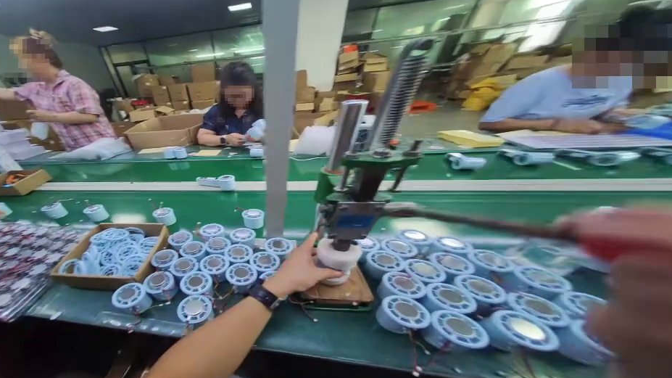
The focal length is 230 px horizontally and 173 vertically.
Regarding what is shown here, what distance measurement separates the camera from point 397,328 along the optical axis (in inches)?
16.60

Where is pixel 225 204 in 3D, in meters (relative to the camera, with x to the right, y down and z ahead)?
(-0.395, 0.073, 0.808)

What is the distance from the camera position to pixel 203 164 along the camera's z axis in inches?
40.42

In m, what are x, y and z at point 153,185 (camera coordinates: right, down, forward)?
(-0.688, -0.032, 0.726)

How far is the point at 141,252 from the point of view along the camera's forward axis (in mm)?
381

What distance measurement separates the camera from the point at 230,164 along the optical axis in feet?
3.436

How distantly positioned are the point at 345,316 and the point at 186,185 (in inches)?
27.77

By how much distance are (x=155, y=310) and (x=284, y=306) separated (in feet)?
0.818

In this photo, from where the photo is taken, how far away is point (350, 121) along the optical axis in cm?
35.4

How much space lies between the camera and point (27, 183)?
534 mm

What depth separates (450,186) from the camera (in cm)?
38.8

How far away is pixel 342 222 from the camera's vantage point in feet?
1.125

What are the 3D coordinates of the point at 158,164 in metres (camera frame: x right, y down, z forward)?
(-0.947, -0.209, 1.052)

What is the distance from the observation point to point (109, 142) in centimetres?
99.0
